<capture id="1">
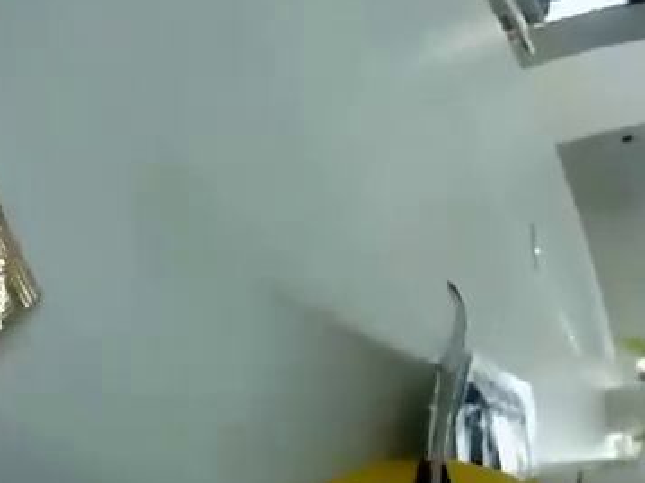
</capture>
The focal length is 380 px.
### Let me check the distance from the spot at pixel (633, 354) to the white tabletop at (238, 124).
Around 122.3 cm.

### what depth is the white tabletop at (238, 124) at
Around 10.6 cm.

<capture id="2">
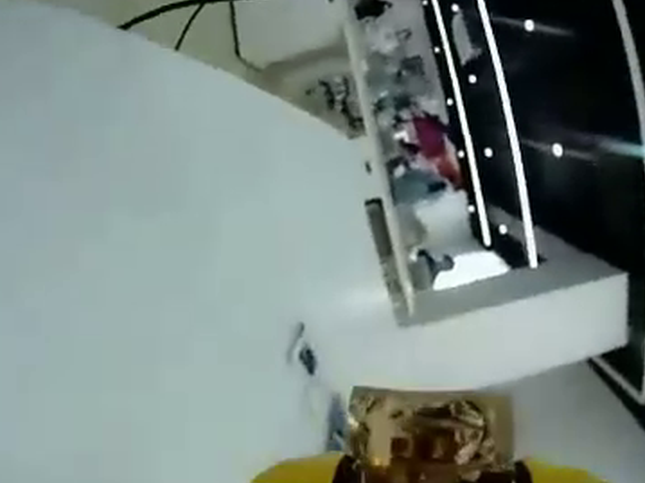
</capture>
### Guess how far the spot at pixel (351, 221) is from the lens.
Around 75.5 cm.

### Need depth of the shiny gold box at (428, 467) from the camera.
Around 8.6 cm.

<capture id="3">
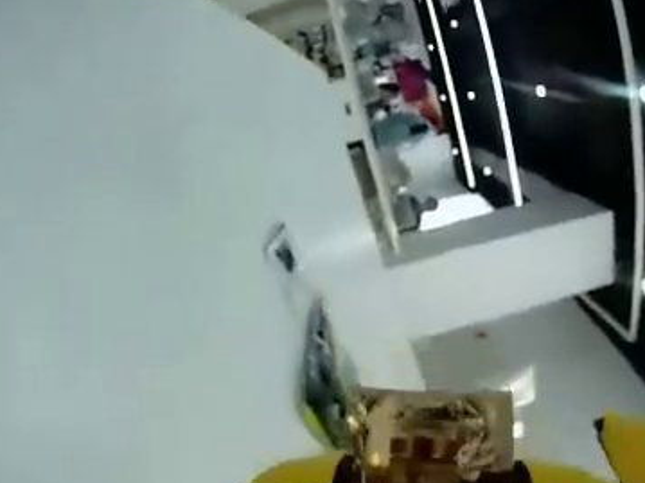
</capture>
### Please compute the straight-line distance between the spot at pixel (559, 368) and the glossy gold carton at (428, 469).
Around 347.2 cm.

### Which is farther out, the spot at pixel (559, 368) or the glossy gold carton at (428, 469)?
The spot at pixel (559, 368).

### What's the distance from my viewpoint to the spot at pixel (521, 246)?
Around 259.4 cm.

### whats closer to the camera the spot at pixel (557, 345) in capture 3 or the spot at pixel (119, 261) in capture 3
The spot at pixel (119, 261) in capture 3.

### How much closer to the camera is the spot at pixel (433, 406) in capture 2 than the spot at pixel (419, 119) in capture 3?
427.0 cm.

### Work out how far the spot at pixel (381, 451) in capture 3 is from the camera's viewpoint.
Around 9.4 cm.

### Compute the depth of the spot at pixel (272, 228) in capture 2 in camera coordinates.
Around 32.4 cm.

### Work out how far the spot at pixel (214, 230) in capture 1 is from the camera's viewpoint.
Around 9.3 cm.

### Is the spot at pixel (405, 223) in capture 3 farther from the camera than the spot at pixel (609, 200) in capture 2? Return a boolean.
True

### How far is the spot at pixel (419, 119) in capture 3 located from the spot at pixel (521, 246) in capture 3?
Around 237.3 cm.

